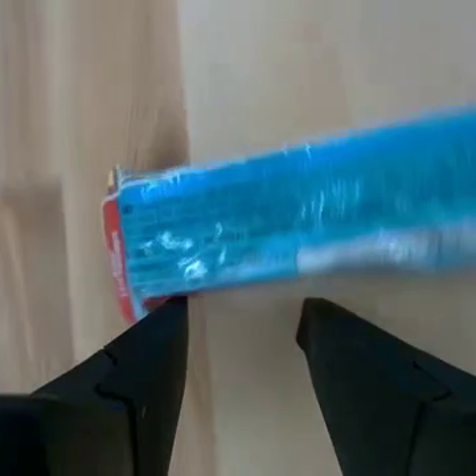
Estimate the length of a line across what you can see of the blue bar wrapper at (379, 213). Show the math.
Actual size ≈ 2.9 cm
Edges: (362, 131), (391, 267)
Apparent size = √((391 - 362)² + (267 - 131)²) = 139 px
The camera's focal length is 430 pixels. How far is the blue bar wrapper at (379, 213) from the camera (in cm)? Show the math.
Distance = focal length · actual size / apparent size = 430 · 2.9 / 139 = 9.0 cm
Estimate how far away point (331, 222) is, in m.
0.091
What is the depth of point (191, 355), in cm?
11.3
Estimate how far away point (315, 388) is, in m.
0.097
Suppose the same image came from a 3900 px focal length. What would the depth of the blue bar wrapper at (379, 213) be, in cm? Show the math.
Distance = focal length · actual size / apparent size = 3900 · 2.9 / 139 = 81.4 cm
